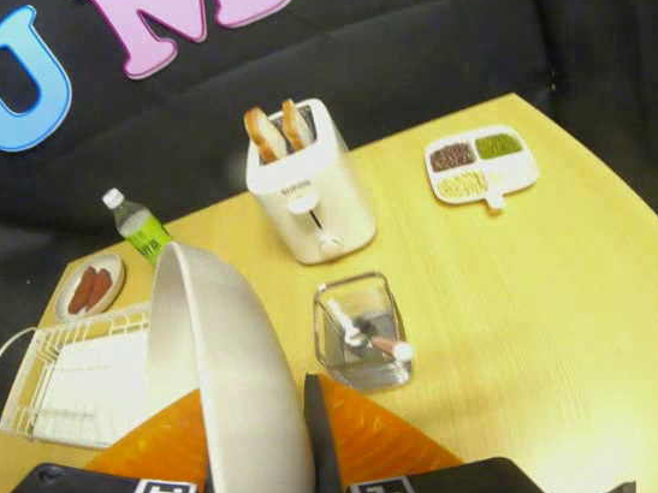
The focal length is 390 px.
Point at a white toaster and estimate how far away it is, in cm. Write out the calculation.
Pixel: (312, 196)
Edge pixels: (262, 209), (350, 165)
Size in pixels = √((350 − 262)² + (209 − 165)²) = 98 px
Physical size ≈ 11.8 cm
Distance from the camera = focal length × physical size ÷ size in pixels = 390 × 11.8 ÷ 98 = 47.0 cm
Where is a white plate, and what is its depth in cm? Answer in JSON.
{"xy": [104, 262], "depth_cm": 78.5}
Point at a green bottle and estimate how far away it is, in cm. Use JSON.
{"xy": [141, 229], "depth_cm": 57.1}
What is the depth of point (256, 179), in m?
0.46
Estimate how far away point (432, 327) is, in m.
0.36
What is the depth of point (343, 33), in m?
0.65
